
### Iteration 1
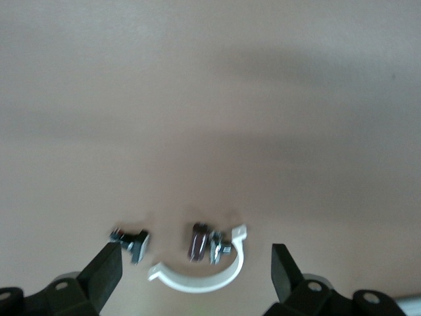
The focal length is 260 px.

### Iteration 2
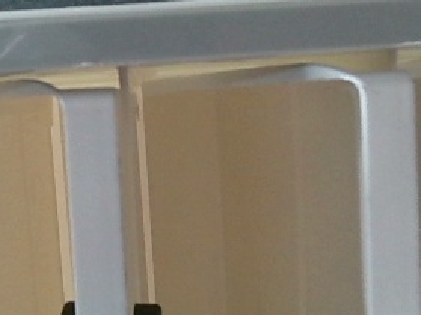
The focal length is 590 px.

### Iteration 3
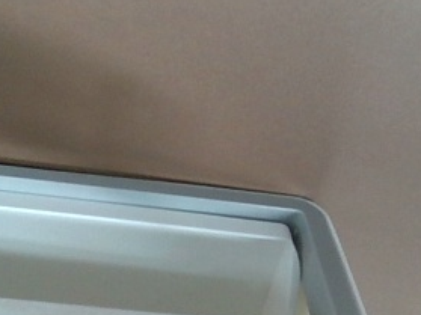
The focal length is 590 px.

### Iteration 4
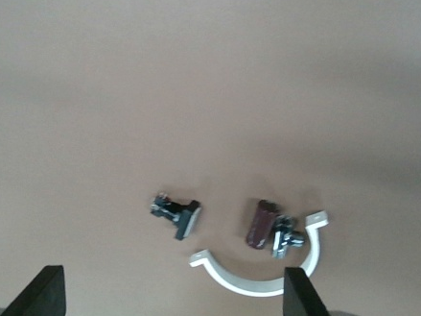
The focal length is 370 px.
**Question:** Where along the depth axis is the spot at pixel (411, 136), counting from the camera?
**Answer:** 43.9cm.

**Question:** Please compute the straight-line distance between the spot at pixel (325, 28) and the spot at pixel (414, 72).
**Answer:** 11.0cm.

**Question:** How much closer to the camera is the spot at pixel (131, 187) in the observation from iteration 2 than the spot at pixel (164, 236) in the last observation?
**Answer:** 41.3cm.

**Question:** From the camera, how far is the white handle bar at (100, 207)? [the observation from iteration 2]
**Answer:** 12.8cm.

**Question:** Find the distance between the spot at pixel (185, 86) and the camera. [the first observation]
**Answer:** 33.4cm.

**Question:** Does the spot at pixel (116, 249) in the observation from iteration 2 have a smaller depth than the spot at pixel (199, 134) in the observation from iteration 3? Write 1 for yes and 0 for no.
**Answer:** 1

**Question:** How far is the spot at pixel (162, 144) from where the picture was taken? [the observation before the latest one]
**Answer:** 26.2cm.

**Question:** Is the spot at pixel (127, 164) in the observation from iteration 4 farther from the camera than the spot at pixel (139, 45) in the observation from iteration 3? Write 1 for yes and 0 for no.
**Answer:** 1

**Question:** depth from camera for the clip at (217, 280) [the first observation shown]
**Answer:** 47.2cm.

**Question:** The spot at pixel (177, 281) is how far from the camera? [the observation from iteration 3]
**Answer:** 27.5cm.

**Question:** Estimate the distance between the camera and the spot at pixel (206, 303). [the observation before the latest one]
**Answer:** 28.2cm.

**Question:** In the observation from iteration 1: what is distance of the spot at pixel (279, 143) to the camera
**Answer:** 37.0cm.

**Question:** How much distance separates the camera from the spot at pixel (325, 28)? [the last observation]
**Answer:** 41.0cm.

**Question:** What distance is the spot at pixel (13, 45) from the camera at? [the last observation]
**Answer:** 47.0cm.

